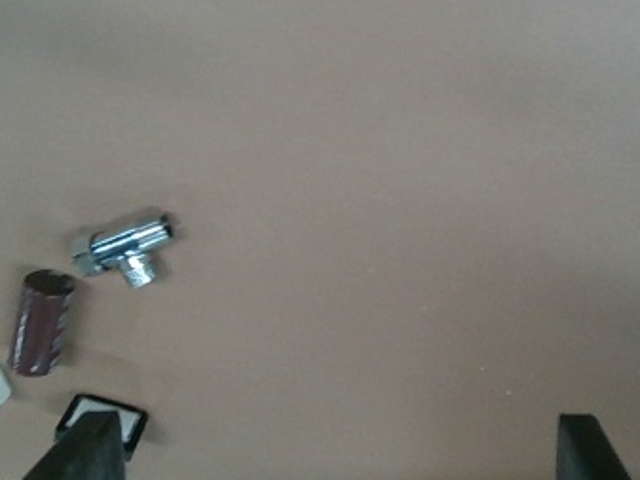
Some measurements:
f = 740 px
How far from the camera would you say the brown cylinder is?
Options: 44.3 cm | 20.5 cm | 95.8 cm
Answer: 44.3 cm
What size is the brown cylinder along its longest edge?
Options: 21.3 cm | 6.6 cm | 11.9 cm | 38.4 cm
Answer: 6.6 cm
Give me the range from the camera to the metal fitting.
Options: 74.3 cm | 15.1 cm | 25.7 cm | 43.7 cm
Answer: 43.7 cm
